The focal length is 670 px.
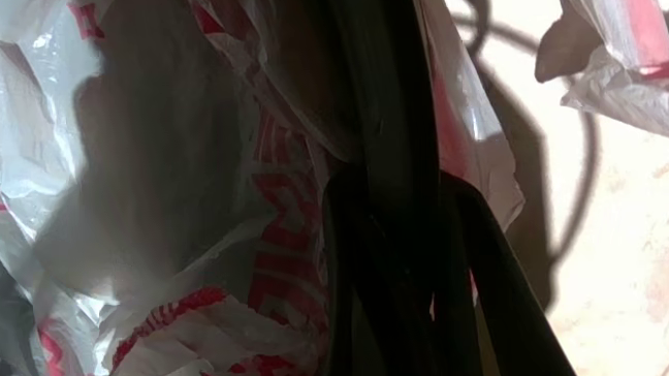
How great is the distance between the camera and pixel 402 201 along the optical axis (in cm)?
9.7

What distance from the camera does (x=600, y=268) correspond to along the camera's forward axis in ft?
1.469

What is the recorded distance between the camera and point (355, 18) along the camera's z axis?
9.0 centimetres

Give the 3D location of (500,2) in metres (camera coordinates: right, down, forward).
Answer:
(0.093, -0.104, 0.375)

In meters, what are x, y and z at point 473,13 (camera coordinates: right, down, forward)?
(0.079, -0.098, 0.379)

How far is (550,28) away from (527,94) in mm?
40

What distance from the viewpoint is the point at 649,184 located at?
0.424 m

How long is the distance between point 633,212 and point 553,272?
2.57 inches

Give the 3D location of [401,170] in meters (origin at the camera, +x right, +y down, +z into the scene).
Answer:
(0.010, -0.002, 0.095)

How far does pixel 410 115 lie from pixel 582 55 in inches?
13.08

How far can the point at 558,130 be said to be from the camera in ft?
1.334

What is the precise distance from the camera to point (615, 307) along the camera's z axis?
0.462 m

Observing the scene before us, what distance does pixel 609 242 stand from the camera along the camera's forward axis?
1.445ft

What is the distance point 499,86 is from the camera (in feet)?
1.298

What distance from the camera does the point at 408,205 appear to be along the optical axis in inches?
3.81
